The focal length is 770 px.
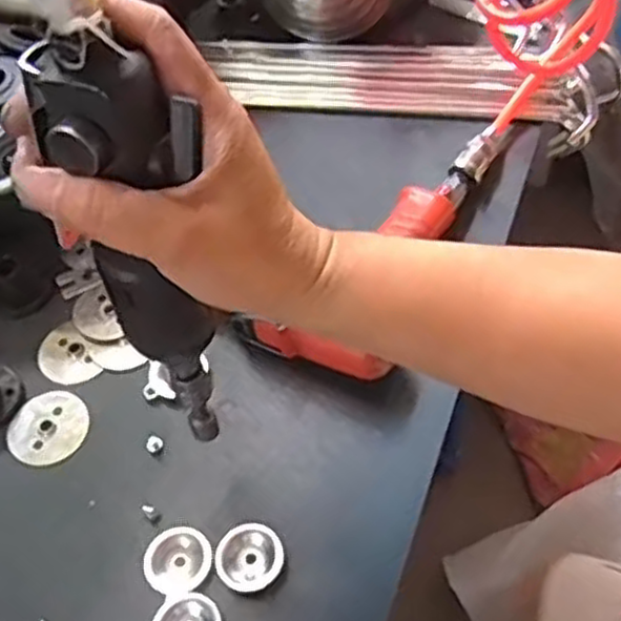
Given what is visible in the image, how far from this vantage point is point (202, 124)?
0.271 meters

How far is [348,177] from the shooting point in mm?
562

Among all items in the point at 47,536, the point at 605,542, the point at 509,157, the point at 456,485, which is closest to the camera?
the point at 47,536

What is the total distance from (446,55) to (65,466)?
1.321ft

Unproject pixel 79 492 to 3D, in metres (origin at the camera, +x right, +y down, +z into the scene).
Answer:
(-0.128, 0.103, 0.442)

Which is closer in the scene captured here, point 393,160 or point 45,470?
point 45,470

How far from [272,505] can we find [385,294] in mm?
172

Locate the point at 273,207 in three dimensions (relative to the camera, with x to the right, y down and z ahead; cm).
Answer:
(-1.2, -3.7, 28.6)

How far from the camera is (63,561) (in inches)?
16.46

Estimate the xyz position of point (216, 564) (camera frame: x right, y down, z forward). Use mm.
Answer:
(-48, 133, 402)

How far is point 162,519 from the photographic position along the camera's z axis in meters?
0.426

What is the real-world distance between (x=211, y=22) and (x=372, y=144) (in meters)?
0.194

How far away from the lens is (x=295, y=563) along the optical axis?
15.89 inches

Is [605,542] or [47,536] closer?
[47,536]

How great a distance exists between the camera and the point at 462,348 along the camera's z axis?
314 millimetres

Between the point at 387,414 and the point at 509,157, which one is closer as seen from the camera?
the point at 387,414

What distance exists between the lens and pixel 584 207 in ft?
3.970

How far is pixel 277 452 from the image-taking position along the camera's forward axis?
44.2 centimetres

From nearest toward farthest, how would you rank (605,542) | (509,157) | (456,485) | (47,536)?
(47,536)
(509,157)
(605,542)
(456,485)

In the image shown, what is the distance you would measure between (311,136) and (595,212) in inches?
28.57

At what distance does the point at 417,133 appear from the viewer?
0.576m

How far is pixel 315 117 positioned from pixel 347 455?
0.902 feet

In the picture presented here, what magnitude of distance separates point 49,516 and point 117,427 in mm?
60
